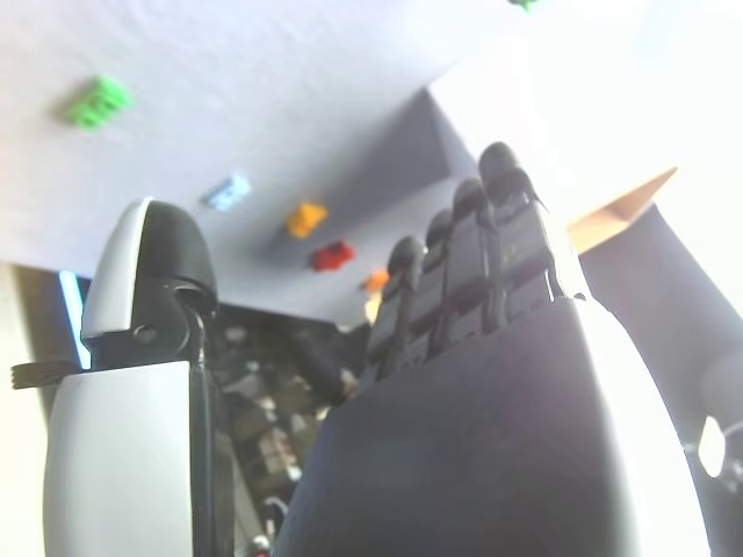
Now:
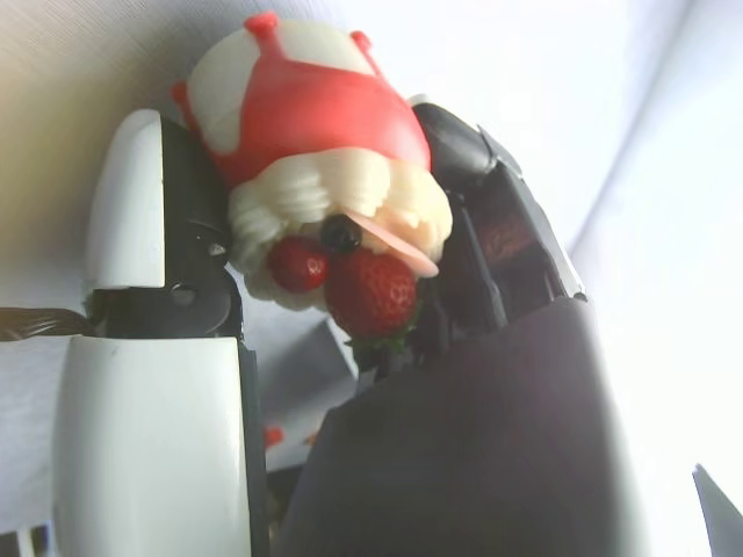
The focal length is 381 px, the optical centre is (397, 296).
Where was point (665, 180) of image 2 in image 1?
out of view
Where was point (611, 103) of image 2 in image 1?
out of view
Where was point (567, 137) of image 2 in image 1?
out of view
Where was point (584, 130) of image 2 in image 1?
out of view
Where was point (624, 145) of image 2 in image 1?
out of view
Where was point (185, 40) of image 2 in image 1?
out of view
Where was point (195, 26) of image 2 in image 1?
out of view
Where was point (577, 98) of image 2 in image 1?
out of view
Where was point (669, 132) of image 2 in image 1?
out of view
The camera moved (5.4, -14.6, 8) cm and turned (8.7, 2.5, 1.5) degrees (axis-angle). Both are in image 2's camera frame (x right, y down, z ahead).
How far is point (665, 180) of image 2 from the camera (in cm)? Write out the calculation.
In image 1: out of view, so can't triangulate
Depth by eye ≈ 29.4 cm
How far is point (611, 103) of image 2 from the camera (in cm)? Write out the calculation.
In image 1: out of view, so can't triangulate
Depth by eye ≈ 23.6 cm
